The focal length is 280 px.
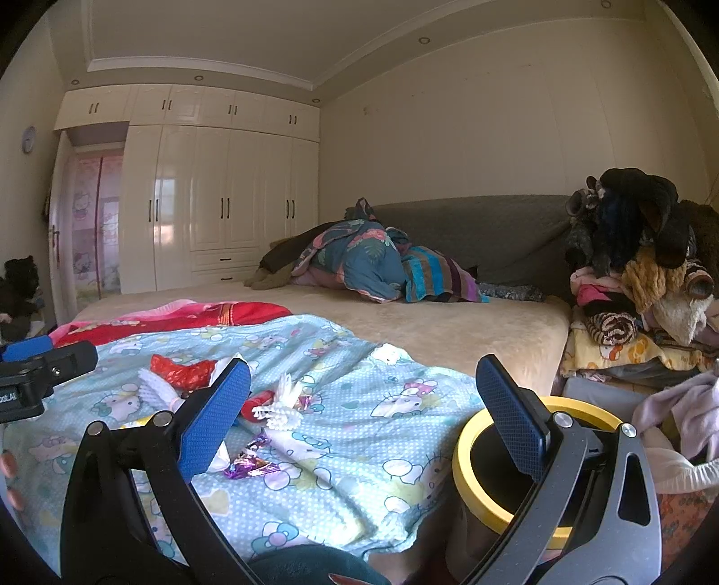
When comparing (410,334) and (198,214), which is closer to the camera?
(410,334)

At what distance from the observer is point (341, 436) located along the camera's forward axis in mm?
327

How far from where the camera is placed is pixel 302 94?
2793 mm

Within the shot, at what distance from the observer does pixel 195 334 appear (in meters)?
0.620

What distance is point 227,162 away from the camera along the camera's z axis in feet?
8.413

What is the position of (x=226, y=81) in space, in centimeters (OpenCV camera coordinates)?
(-148.0, -228.4, 218.0)

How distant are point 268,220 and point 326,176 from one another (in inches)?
36.01

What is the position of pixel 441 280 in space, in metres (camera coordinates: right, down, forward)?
(0.376, -0.028, 1.245)

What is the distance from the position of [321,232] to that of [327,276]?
0.948 ft

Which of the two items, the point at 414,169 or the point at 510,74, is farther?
the point at 414,169

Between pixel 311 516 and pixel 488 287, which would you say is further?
pixel 488 287

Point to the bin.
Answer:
(477,477)

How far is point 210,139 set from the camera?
7.805 feet

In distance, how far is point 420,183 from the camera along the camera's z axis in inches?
87.66

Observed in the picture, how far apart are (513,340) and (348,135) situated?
9.647 ft

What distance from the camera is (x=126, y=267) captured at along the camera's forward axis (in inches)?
78.45

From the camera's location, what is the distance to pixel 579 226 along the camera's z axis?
0.863 meters

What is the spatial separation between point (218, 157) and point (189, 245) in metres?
0.991
